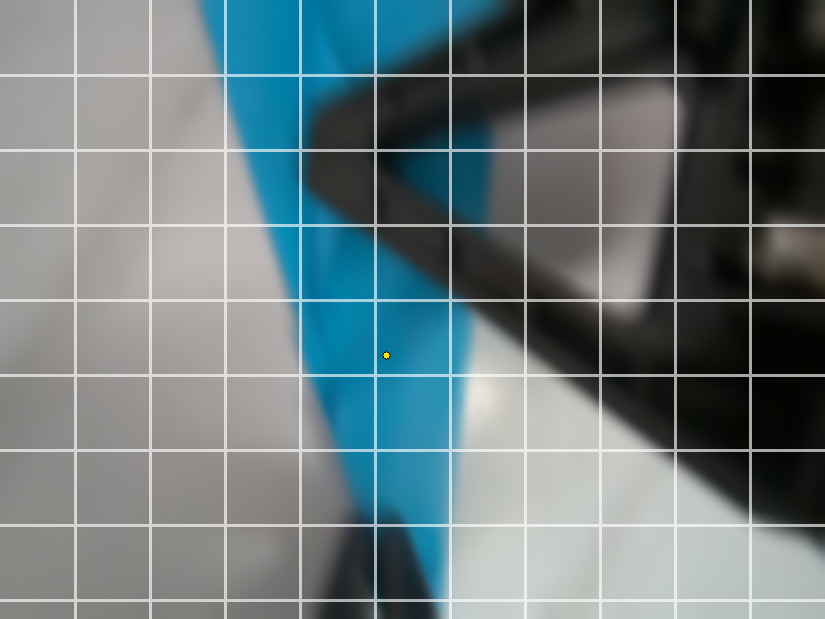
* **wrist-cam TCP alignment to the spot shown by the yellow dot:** Right by 0.1 inches; up by 1.4 inches.
